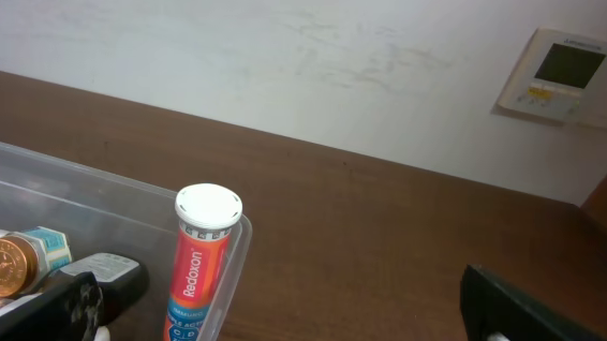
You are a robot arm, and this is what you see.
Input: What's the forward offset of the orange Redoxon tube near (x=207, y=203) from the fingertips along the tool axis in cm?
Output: 8 centimetres
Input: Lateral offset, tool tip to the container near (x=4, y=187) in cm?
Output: left by 21 centimetres
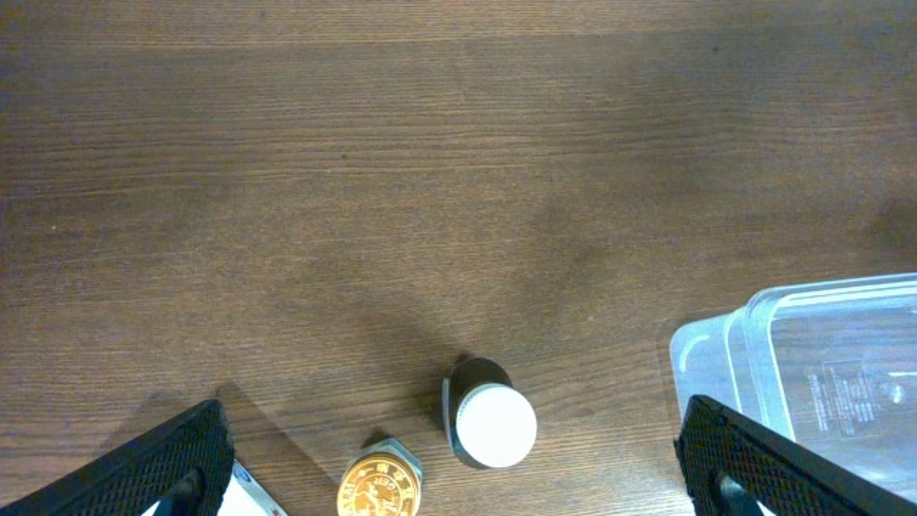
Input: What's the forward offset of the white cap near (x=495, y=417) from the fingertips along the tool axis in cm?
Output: 6 centimetres
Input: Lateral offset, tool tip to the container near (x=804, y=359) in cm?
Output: right by 23 centimetres
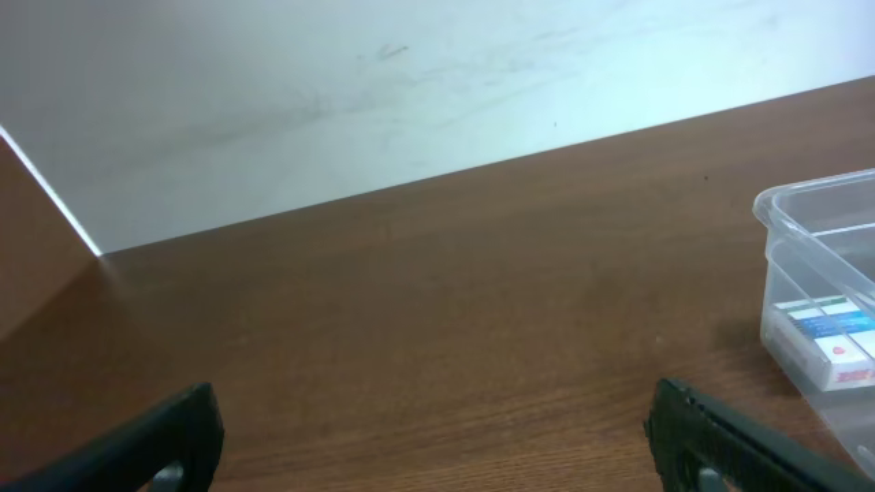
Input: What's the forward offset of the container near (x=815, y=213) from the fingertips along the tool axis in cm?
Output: 15 centimetres
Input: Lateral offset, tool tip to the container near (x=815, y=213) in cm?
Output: right by 21 centimetres
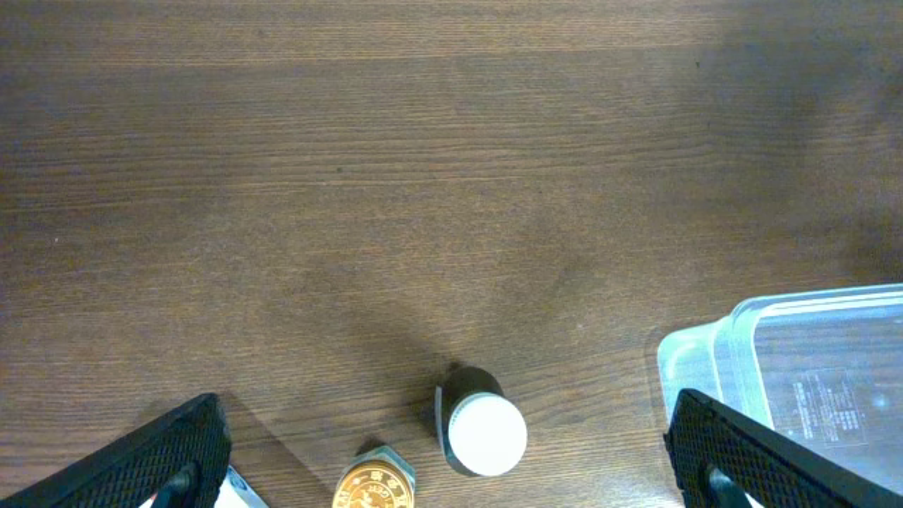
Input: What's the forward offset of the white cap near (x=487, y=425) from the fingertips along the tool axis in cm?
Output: 6 centimetres
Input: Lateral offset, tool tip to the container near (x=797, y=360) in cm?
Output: right by 24 centimetres
